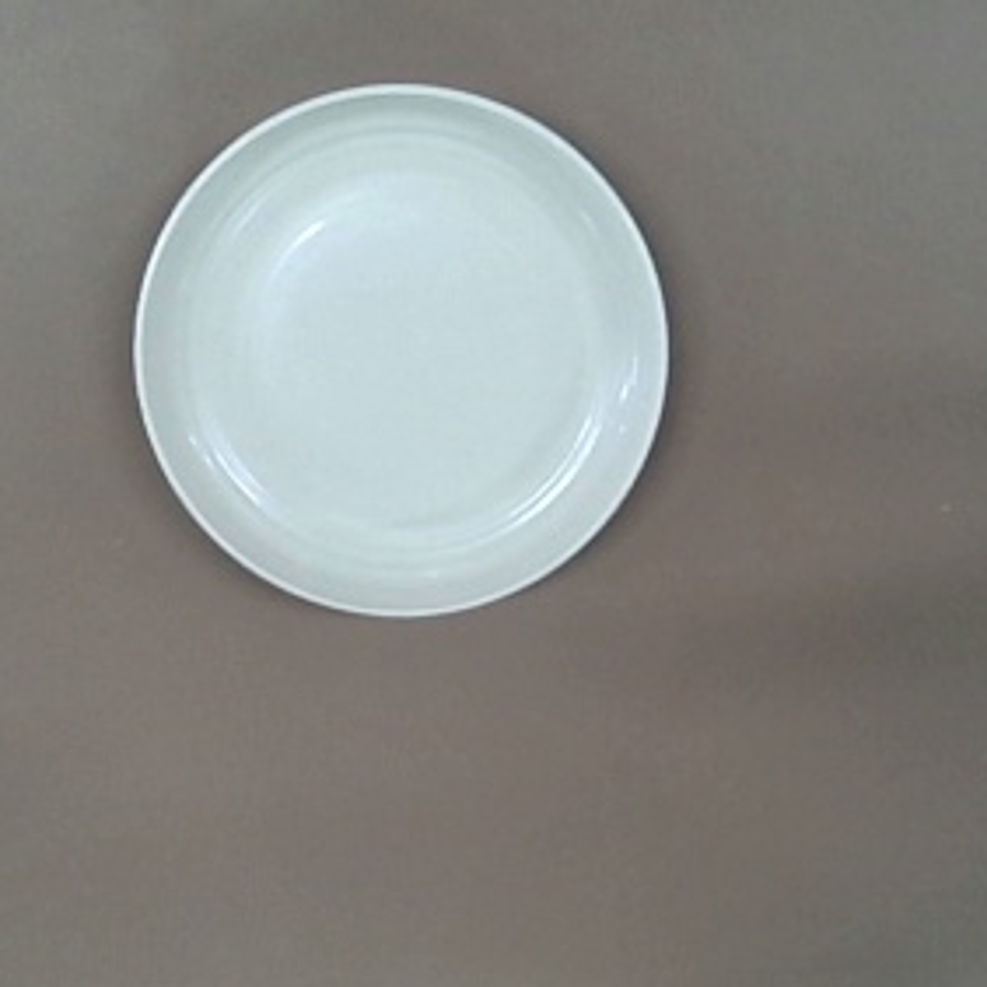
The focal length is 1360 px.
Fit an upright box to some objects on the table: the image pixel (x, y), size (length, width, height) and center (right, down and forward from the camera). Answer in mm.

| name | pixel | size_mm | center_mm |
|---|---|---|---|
| white plate | [400, 348] | [194, 194, 18] | [-35, -51, 522] |

